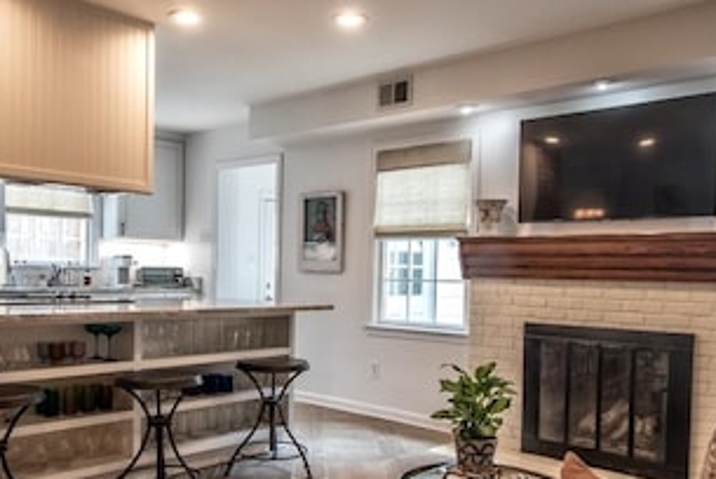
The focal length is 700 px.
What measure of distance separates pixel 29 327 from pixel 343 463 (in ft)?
6.50

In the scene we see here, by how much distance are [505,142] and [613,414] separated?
1.91 meters

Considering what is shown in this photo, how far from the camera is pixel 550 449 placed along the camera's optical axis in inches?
175

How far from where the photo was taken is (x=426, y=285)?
17.8 ft

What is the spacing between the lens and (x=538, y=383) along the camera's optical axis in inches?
177

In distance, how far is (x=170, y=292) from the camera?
6.71m

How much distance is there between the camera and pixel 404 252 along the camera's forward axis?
5565 mm

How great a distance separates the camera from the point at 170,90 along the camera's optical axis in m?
5.62

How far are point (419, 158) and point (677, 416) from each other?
2488 millimetres

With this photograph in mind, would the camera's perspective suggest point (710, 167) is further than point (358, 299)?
No

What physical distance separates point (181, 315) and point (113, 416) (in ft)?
2.05

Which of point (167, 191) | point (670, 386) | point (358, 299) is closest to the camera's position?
point (670, 386)

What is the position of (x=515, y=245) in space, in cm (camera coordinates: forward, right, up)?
(463, 102, -5)

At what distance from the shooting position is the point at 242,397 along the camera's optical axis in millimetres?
4149

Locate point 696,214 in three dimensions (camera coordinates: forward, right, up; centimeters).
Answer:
(402, 189, 13)

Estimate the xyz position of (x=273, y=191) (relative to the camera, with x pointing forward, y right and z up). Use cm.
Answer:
(720, -88, 48)

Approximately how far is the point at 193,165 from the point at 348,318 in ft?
8.56

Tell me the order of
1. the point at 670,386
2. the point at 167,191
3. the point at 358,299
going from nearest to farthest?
the point at 670,386 < the point at 358,299 < the point at 167,191

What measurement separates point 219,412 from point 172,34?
7.70ft

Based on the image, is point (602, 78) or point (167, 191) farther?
point (167, 191)

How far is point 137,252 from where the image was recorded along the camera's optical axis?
23.7 feet

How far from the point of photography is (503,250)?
4.68 metres

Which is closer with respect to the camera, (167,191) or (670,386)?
(670,386)
